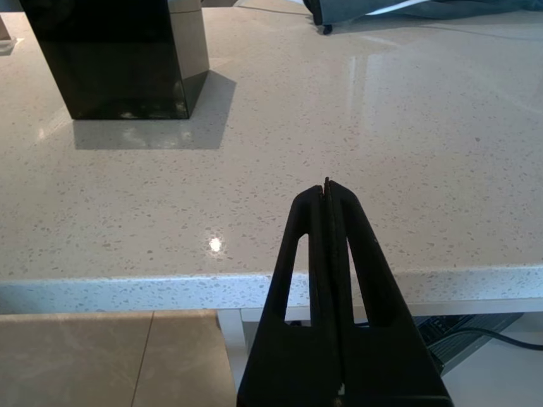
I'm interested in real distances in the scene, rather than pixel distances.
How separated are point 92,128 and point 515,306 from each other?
1.325ft

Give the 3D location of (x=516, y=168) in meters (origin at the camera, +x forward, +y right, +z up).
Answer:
(0.325, 0.204, 0.029)

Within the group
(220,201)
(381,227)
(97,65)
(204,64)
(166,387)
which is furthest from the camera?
(166,387)

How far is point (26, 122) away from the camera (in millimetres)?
431

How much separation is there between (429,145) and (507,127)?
0.276 feet

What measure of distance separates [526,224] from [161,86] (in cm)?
33.2

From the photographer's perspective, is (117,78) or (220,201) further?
(117,78)

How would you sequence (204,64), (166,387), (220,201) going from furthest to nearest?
(166,387) > (204,64) > (220,201)

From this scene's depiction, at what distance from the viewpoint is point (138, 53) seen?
0.373 m

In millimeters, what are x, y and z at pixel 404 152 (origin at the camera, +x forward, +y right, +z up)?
(349, 117, 44)

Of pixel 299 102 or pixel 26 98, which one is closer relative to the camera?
pixel 299 102

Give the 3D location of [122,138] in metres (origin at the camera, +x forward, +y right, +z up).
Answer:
(0.396, -0.140, 0.062)

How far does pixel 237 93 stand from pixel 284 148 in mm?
121

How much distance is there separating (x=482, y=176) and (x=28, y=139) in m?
0.416

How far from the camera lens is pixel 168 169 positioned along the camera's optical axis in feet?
1.163

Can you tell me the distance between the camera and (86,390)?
40.56 inches

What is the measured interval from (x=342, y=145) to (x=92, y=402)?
981 millimetres

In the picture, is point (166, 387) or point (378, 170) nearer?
point (378, 170)

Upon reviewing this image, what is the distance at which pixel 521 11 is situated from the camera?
0.607 m

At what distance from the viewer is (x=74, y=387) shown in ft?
3.396

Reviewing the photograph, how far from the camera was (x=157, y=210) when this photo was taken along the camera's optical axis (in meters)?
0.317

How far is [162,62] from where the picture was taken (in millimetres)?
377

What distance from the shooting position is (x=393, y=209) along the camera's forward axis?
0.298 meters
